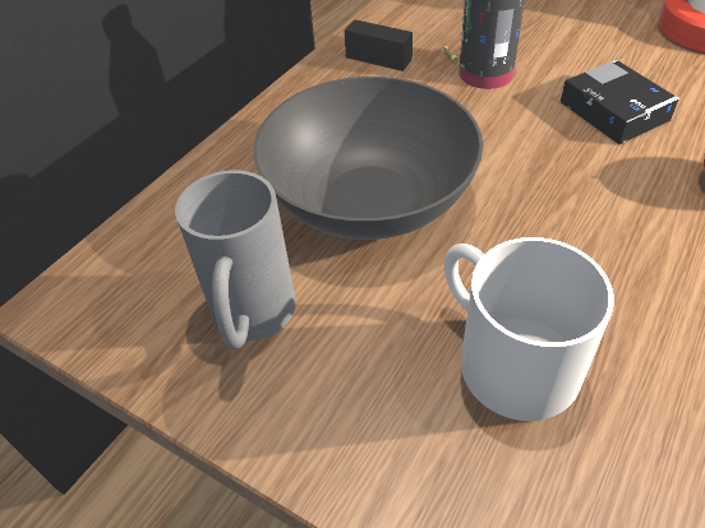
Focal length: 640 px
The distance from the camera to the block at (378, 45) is 0.704 meters.
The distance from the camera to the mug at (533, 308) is 0.468 meters.
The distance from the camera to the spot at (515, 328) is 0.475 meters.
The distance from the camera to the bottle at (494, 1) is 0.611 meters.
